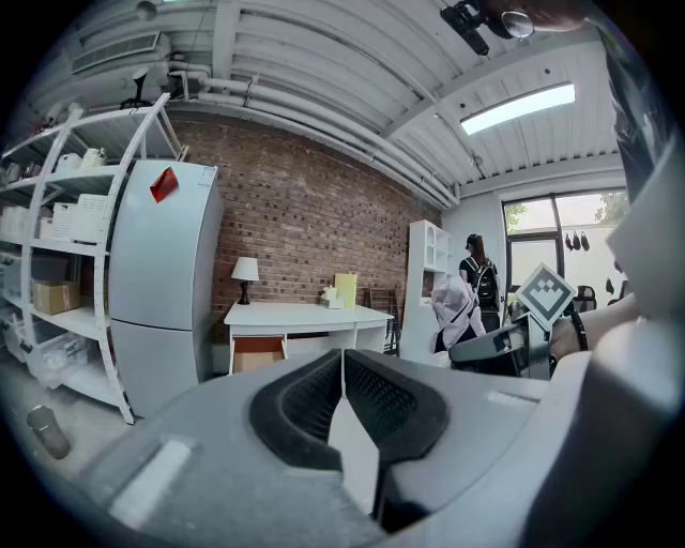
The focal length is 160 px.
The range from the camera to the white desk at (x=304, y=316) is 107.7 cm.
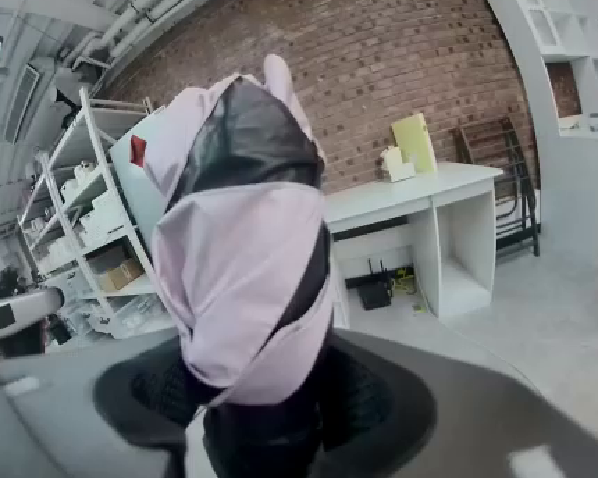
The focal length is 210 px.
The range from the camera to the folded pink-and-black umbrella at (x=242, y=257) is 6.2 cm.
